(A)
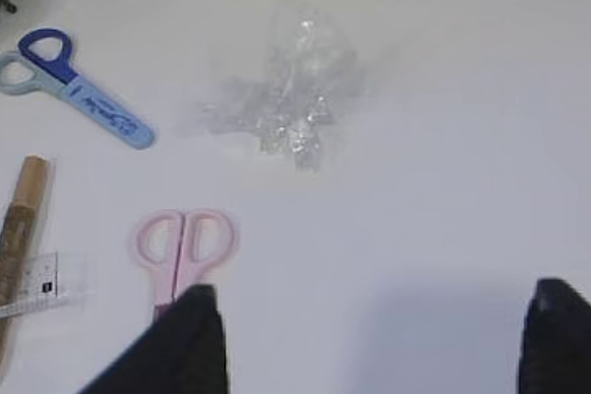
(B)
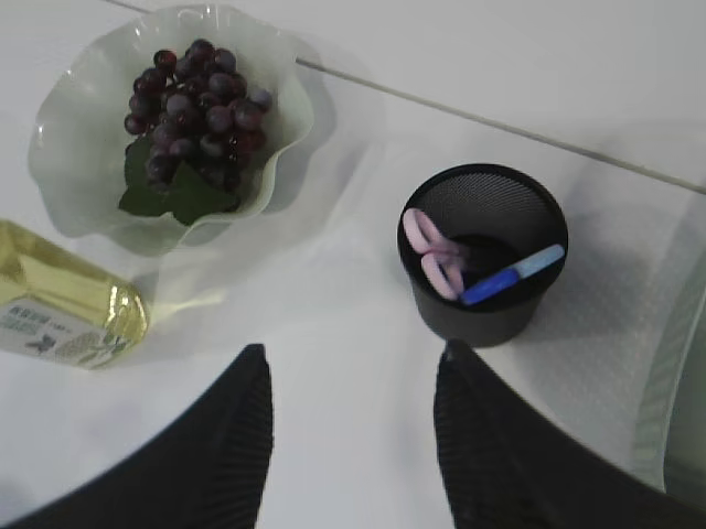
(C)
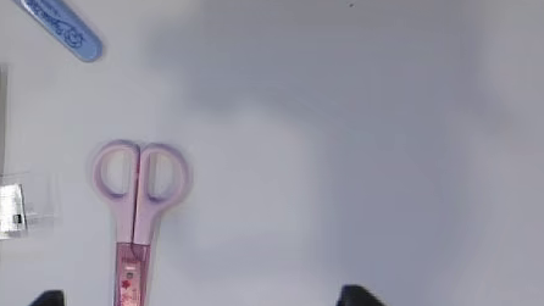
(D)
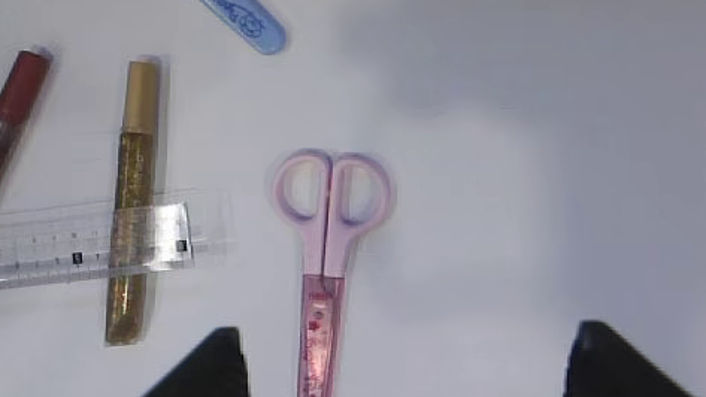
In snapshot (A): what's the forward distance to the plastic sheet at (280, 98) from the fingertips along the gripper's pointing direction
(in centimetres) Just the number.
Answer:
34.8
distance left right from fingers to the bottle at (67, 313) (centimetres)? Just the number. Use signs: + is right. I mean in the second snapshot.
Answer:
-16.1
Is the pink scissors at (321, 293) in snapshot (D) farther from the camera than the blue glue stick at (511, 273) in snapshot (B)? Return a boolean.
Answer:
true
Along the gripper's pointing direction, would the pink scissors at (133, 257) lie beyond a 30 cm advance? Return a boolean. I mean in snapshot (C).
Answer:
false
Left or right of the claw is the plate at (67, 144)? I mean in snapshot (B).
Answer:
left
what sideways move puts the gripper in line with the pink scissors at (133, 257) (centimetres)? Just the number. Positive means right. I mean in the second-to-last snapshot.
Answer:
-3.2
